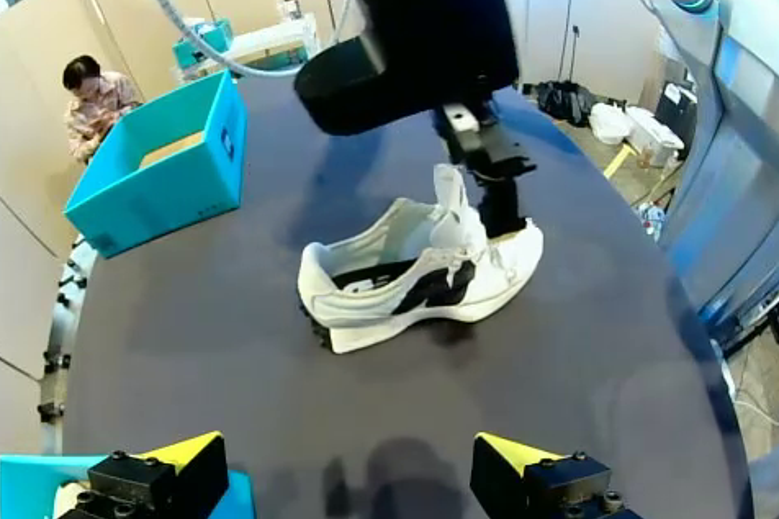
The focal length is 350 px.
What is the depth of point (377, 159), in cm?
54.6
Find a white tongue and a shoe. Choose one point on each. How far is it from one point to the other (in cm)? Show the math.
White tongue: at (459, 230), depth ≈ 30.0 cm
Shoe: at (426, 262), depth ≈ 30.6 cm
Gap in the image plane ≈ 4.3 cm
Depth gap = 30.6 - 30.0 = 0.6 cm
Straight-line distance = √(gap in the image plane² + depth gap²) = √(4.3² + 0.6²) = 4.3 cm
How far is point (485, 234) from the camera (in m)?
0.31
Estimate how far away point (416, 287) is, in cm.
32.4
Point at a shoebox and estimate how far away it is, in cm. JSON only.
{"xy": [164, 172], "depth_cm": 43.6}
